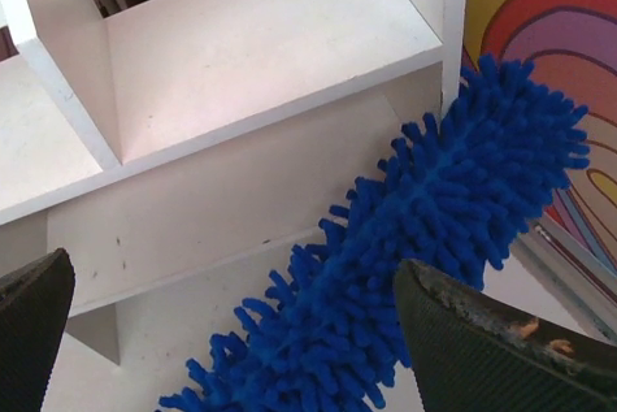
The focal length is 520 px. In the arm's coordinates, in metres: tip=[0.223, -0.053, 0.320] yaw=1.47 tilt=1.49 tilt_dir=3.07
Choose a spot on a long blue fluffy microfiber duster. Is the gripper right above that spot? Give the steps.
Long blue fluffy microfiber duster: at (276, 408)
Spot straight below the gripper: (318, 399)
Offset right in the image: about -0.022 m
Offset up in the image: about -0.004 m
Image right, in the arm's axes = (cos(yaw), sin(yaw)) = (cos(1.47), sin(1.47)) = (0.101, 0.995)
Image up, in the arm's axes = (-sin(yaw), cos(yaw)) = (-0.995, 0.101)
Move = offset right * image right + offset up * image up = -0.022 * (0.101, 0.995) + (-0.004) * (-0.995, 0.101) = (0.002, -0.022) m
Goal = tip + move = (0.223, -0.053) + (0.002, -0.022) = (0.225, -0.075) m
Length of the move = sqrt(0.002^2 + (-0.022)^2) = 0.022 m
Lined up (within 0.02 m)? 0.022 >= 0.02, so no
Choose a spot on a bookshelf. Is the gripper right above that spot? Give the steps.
Bookshelf: at (268, 78)
Spot straight below the gripper: (318, 399)
Offset right in the image: about -0.003 m
Offset up in the image: about 0.152 m
Image right, in the arm's axes = (cos(yaw), sin(yaw)) = (cos(1.47), sin(1.47)) = (0.101, 0.995)
Image up, in the arm's axes = (-sin(yaw), cos(yaw)) = (-0.995, 0.101)
Move = offset right * image right + offset up * image up = -0.003 * (0.101, 0.995) + 0.152 * (-0.995, 0.101) = (-0.152, 0.012) m
Goal = tip + move = (0.223, -0.053) + (-0.152, 0.012) = (0.071, -0.041) m
Length of the move = sqrt((-0.152)^2 + 0.012^2) = 0.152 m
Lined up (within 0.02 m)? 0.152 >= 0.02, so no
